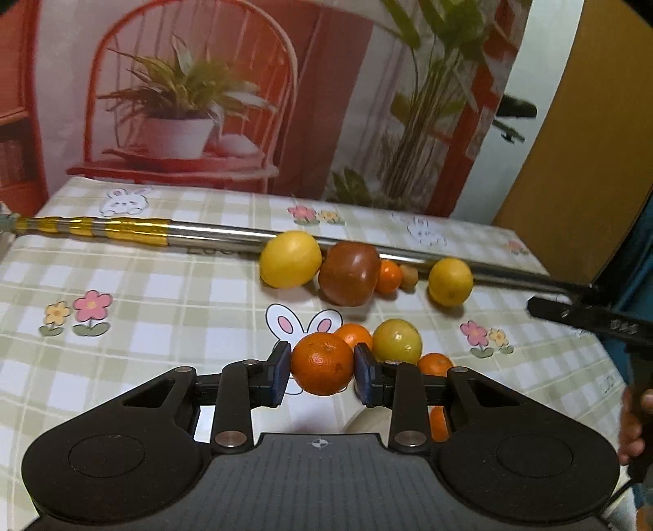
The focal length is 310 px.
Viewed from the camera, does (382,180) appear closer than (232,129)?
No

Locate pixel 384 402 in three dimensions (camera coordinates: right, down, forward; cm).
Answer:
(2.3, 4.4, 9.9)

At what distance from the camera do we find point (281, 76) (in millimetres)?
470

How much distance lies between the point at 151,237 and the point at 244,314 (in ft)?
0.450

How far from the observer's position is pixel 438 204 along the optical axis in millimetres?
758

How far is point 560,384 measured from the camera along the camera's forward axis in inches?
11.08

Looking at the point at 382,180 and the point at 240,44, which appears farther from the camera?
the point at 382,180

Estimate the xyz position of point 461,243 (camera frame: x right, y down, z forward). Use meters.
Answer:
(0.248, -0.057, 0.487)

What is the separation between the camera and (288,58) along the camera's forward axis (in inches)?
17.53

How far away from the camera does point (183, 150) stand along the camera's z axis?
519mm

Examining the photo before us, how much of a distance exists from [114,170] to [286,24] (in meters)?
0.440

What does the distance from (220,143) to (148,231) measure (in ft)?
1.069

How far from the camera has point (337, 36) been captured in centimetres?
42.9

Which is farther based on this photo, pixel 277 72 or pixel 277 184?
pixel 277 184

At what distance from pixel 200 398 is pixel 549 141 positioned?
0.749m

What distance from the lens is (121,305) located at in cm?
23.2

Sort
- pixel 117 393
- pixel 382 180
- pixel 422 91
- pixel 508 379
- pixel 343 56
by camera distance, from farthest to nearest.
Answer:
pixel 382 180
pixel 422 91
pixel 343 56
pixel 508 379
pixel 117 393

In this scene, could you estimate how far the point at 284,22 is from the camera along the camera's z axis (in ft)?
1.286

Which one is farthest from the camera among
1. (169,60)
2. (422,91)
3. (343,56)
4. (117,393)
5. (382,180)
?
(382,180)

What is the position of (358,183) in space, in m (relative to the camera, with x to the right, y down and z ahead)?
(0.091, -0.215, 0.678)

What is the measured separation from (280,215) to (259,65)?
30.4 centimetres

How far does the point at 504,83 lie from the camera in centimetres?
53.9

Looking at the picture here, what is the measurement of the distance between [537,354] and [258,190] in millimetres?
598
